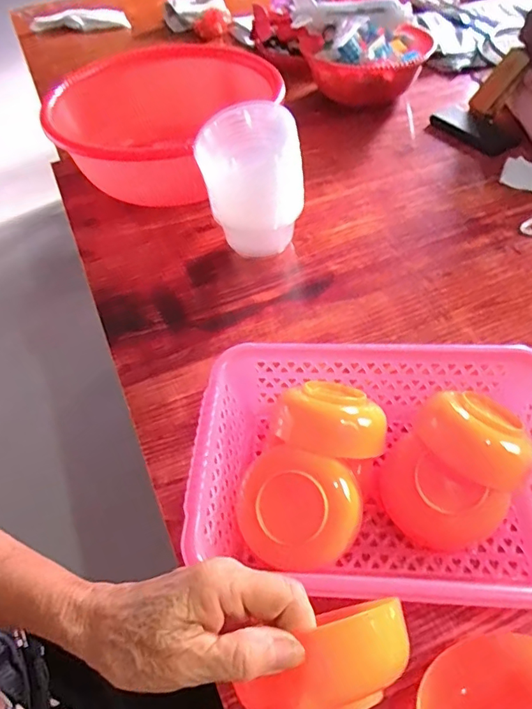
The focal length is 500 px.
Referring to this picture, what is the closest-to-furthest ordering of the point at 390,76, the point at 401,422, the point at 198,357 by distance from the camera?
the point at 401,422
the point at 198,357
the point at 390,76

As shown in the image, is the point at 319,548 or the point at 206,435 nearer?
the point at 319,548

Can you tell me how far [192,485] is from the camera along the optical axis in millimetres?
392

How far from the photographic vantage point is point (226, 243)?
70.0cm

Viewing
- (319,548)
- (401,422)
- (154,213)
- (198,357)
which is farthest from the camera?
(154,213)

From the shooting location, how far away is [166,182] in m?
0.698

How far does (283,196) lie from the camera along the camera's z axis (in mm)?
599

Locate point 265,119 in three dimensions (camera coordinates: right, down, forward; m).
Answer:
(0.000, -0.287, 0.611)

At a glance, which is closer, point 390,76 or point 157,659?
point 157,659

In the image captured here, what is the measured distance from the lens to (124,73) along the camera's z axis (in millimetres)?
850

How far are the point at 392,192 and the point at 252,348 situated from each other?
424mm

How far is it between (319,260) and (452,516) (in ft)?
1.238

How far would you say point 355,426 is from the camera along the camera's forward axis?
409mm

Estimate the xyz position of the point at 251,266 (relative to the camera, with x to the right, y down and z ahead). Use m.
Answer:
(-0.020, -0.116, 0.665)

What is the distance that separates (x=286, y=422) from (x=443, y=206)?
459 mm

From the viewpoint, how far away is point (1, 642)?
1.179 ft

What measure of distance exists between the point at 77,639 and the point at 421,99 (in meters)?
1.066

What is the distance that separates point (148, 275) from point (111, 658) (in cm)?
50.2

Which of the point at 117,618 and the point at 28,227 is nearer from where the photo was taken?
the point at 117,618

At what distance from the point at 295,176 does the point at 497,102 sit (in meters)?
0.511

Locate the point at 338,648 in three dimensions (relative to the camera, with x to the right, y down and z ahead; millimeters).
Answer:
(35, 141, 240)

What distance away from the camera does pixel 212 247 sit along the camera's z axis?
2.313 ft

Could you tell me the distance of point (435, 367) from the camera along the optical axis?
0.467 m
